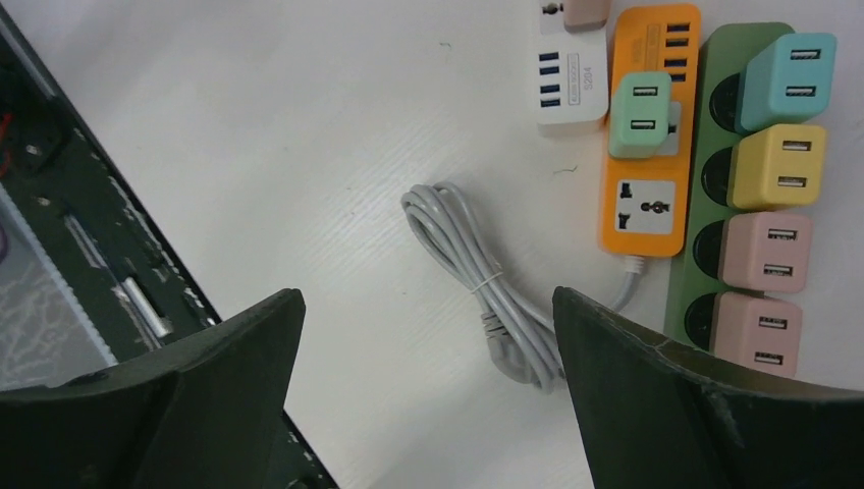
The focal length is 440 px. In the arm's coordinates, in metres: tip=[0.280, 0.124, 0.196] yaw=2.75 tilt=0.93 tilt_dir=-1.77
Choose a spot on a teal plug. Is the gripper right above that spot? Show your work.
Teal plug: pixel (643, 96)
Going straight down, the gripper lands at: (485, 274)
Gap right in the image ~ 0.092 m
Gap up in the image ~ 0.099 m
Image right, in the arm's axes = (cos(yaw), sin(yaw)) = (cos(2.75), sin(2.75)) = (-0.924, 0.382)
Image up, in the arm's axes = (-sin(yaw), cos(yaw)) = (-0.382, -0.924)
Move = gap right * image right + gap up * image up = 0.092 * (-0.924, 0.382) + 0.099 * (-0.382, -0.924) = (-0.123, -0.056) m
New position = tip + move = (0.280, 0.124) + (-0.123, -0.056) = (0.157, 0.068) m
Distance to move = sqrt((-0.123)**2 + (-0.056)**2) = 0.135 m
Lined up (within 0.02 m)? 0.135 >= 0.02, so no
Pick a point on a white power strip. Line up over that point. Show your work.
White power strip: pixel (568, 65)
Going straight down, the gripper lands at: (485, 274)
Gap right in the image ~ 0.056 m
Gap up in the image ~ 0.138 m
Image right, in the arm's axes = (cos(yaw), sin(yaw)) = (cos(2.75), sin(2.75)) = (-0.924, 0.382)
Image up, in the arm's axes = (-sin(yaw), cos(yaw)) = (-0.382, -0.924)
Move = gap right * image right + gap up * image up = 0.056 * (-0.924, 0.382) + 0.138 * (-0.382, -0.924) = (-0.104, -0.106) m
New position = tip + move = (0.280, 0.124) + (-0.104, -0.106) = (0.176, 0.018) m
Distance to move = sqrt((-0.104)**2 + (-0.106)**2) = 0.148 m
Lined up before moving (within 0.02 m)? 0.148 >= 0.02, so no
